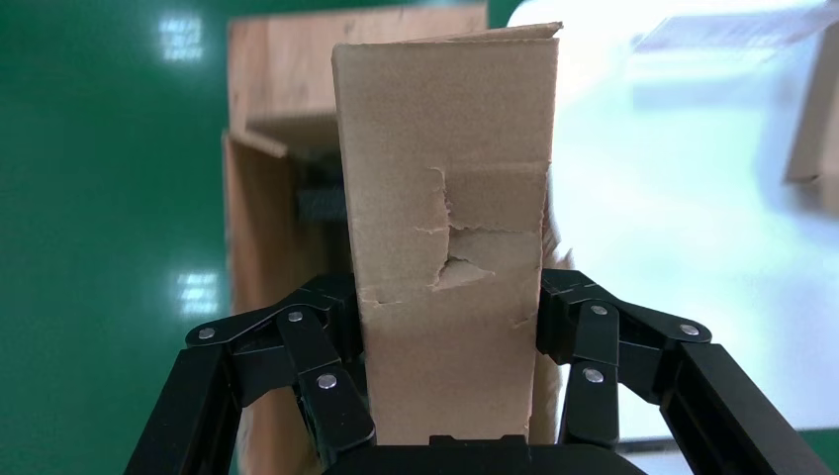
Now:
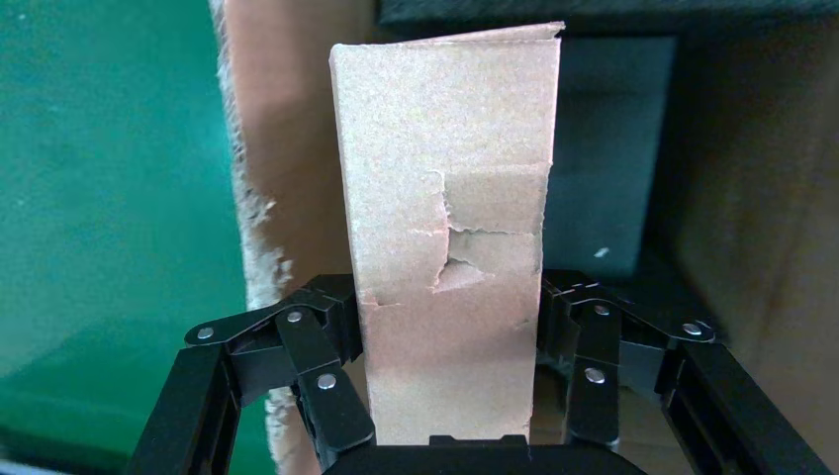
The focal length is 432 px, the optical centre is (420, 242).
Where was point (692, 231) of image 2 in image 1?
hidden
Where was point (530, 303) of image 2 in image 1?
moved
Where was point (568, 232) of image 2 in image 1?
hidden
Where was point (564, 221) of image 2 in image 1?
hidden
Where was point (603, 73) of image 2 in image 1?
hidden
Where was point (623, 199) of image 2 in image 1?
hidden
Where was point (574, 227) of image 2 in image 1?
hidden
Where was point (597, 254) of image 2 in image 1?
hidden
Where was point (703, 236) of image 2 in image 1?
hidden
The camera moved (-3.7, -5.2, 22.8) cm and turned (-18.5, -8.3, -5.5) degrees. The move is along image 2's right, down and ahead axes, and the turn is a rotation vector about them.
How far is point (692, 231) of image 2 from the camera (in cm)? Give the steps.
Match in image 1: hidden, so can't triangulate
Depth by eye ≈ 38.7 cm
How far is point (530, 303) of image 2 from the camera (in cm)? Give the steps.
Match in image 1: it moved, so can't triangulate
Depth by eye ≈ 13.2 cm
